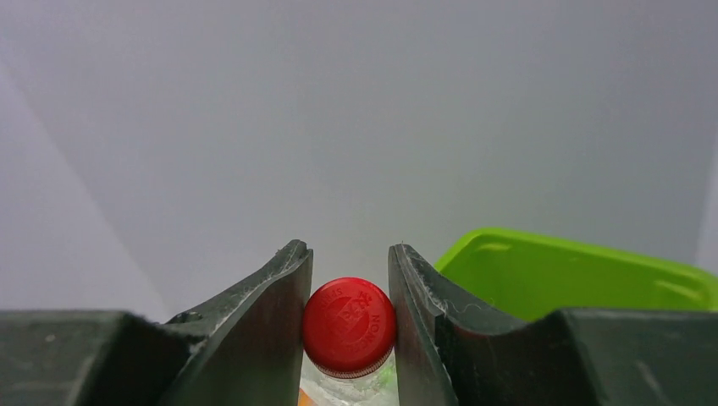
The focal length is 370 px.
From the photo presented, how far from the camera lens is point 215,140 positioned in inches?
28.16

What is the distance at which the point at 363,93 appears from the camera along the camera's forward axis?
0.632m

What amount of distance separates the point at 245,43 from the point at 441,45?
32.6 cm

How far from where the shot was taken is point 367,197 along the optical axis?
731 mm

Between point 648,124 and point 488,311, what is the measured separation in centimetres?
70.3

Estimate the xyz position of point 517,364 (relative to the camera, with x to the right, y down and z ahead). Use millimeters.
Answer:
(18, 18, 40)

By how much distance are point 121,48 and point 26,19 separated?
0.176 meters

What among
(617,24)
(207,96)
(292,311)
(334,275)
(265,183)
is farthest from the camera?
(334,275)

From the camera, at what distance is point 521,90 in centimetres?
59.5

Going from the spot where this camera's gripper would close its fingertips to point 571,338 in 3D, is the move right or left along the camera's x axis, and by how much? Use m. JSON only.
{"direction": "right", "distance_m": 0.022}

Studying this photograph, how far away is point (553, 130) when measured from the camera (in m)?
0.620

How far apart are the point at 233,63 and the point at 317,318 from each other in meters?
0.626

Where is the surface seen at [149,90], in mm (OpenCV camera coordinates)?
(-388, -210, 683)

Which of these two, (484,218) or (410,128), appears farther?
(484,218)

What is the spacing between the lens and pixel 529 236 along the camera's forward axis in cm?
52.3

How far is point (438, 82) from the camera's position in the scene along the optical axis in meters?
0.607

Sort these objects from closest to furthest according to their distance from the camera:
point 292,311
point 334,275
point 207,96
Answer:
point 292,311 → point 207,96 → point 334,275

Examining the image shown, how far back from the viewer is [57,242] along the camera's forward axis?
2.385 feet

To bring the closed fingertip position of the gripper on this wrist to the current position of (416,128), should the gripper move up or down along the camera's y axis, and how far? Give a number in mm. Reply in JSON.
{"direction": "up", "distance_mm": 150}

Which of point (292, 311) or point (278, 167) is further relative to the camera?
point (278, 167)

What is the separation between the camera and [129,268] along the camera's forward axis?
2.897ft

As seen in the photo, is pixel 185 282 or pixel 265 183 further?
pixel 185 282

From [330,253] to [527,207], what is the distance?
410 millimetres

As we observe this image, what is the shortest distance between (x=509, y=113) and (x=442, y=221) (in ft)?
0.778

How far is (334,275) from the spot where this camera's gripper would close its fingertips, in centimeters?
70.7

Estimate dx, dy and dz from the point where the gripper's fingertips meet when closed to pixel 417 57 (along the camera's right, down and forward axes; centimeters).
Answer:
(10.2, -25.2, 44.4)

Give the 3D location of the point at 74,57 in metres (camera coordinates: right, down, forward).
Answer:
(-0.522, -0.270, 0.672)
